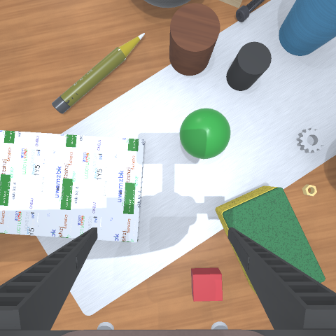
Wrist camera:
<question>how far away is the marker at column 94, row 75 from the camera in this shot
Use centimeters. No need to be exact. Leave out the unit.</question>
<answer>25</answer>
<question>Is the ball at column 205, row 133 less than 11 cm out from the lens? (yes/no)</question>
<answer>no</answer>
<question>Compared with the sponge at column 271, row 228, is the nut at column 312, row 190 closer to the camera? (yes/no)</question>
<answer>no</answer>
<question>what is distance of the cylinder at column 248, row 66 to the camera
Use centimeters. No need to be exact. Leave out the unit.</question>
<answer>23</answer>
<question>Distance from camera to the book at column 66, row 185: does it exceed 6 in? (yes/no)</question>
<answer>yes</answer>
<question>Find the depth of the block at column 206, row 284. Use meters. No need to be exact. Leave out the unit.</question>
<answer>0.24</answer>
